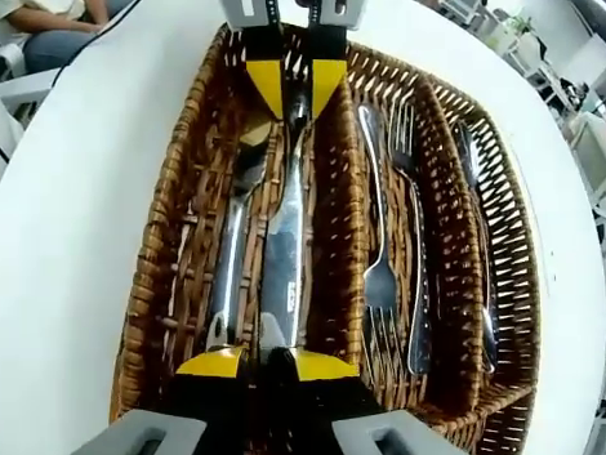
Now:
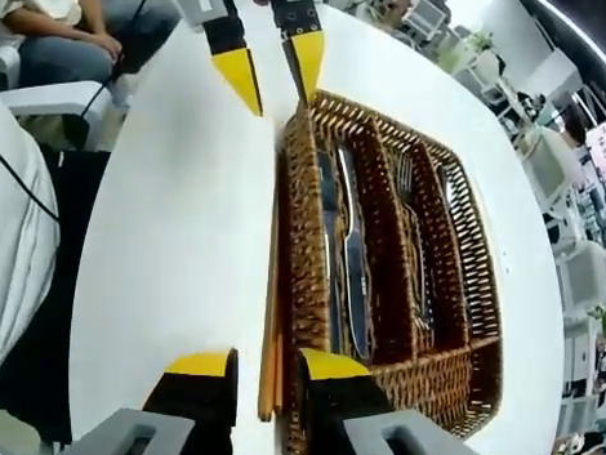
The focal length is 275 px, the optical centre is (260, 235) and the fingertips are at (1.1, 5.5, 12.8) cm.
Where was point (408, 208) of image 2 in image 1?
[403, 176]
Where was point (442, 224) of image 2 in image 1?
[457, 200]
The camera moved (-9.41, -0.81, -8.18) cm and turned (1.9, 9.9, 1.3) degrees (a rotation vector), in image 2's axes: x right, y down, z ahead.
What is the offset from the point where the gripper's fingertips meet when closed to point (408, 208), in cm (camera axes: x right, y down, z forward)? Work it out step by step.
In image 1: (403, 176)
Lens distortion: too large to triangulate
Depth ≈ 27.5 cm
Right of the camera ≈ 16.6 cm
Down from the camera ≈ -3.1 cm
Offset = (right, down, depth) - fingertips = (16.6, -3.1, 27.5) - (1.1, 5.5, 12.8) = (15.5, -8.6, 14.7) cm
Would the fingertips close on that exact spot? no
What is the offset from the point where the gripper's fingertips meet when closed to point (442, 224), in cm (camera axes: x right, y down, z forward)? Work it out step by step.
In image 1: (457, 200)
Lens distortion: too large to triangulate
Depth ≈ 24.3 cm
Right of the camera ≈ 19.3 cm
Down from the camera ≈ -1.2 cm
Offset = (right, down, depth) - fingertips = (19.3, -1.2, 24.3) - (1.1, 5.5, 12.8) = (18.2, -6.7, 11.5) cm
Would the fingertips close on that exact spot? no
